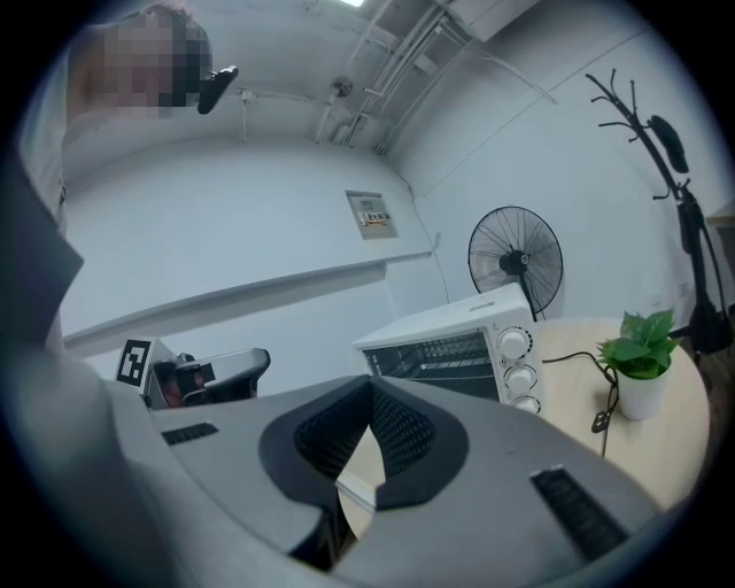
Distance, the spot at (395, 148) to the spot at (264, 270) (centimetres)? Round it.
222 centimetres.

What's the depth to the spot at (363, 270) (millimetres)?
1584 millimetres.

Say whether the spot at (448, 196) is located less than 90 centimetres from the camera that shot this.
No.

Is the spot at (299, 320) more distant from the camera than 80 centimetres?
Yes.

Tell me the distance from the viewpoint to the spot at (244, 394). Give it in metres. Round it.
0.17 metres.

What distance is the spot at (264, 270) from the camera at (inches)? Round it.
41 inches.

